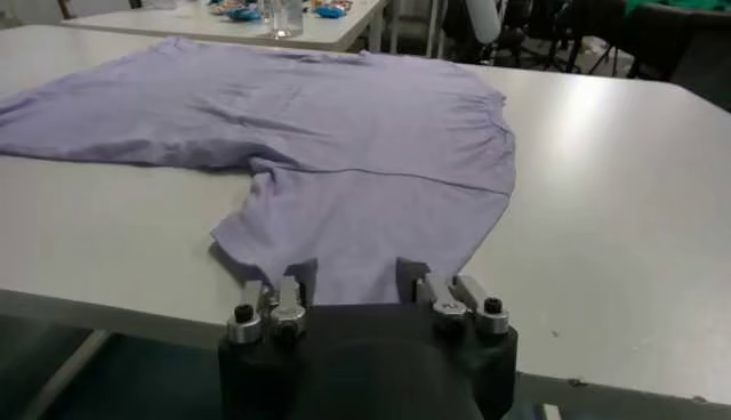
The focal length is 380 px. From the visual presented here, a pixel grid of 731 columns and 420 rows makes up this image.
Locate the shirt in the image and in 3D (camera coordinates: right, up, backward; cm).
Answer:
[344,148], at (-2.6, 6.7, -38.8)

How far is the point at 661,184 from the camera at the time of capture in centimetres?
36.8

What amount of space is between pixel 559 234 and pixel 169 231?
0.987 feet

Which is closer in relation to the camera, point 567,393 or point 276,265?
point 567,393

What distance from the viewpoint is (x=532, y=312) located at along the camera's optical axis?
0.778 feet

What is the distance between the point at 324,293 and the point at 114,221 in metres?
0.177

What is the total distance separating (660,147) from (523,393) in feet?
1.247

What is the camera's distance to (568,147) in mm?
424

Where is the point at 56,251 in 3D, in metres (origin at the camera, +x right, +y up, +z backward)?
(-0.215, -0.026, -0.258)

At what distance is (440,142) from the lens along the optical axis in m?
0.415

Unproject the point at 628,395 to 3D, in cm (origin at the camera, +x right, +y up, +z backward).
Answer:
(14.0, -9.8, -20.2)

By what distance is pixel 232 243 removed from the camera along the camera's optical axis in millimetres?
262

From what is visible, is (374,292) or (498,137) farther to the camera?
(498,137)

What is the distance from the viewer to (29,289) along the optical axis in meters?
0.230

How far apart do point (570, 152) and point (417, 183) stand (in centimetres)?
19.4

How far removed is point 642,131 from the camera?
1.546ft

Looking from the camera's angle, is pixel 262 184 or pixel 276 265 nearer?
pixel 276 265

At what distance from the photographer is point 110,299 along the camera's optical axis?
0.751 ft
